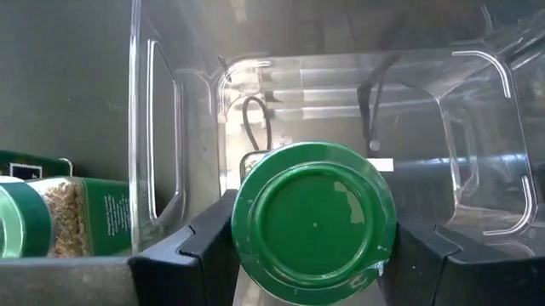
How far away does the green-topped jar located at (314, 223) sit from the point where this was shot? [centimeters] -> Approx. 7.6 cm
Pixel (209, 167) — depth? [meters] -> Approx. 0.198 m
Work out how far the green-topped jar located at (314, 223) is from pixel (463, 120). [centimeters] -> Approx. 19.5 cm
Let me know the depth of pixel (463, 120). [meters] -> Approx. 0.210 m
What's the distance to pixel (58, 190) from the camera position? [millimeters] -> Approx. 115 mm
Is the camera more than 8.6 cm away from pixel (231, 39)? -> Yes
